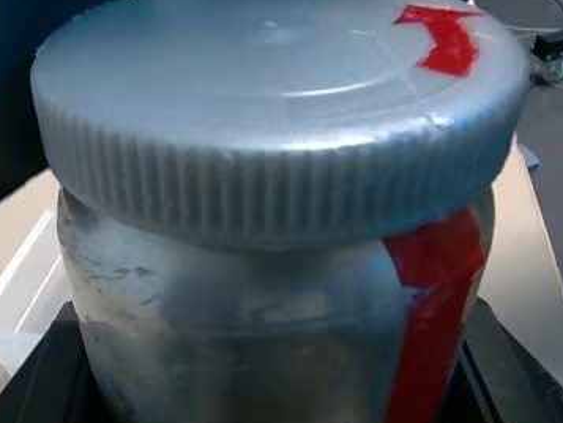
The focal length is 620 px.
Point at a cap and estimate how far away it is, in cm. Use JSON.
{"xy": [268, 111], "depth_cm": 6.3}
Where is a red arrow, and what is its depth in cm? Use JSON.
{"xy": [454, 52], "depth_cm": 7.2}
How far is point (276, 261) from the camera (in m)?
0.068
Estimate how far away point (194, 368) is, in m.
0.077
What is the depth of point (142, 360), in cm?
8.1
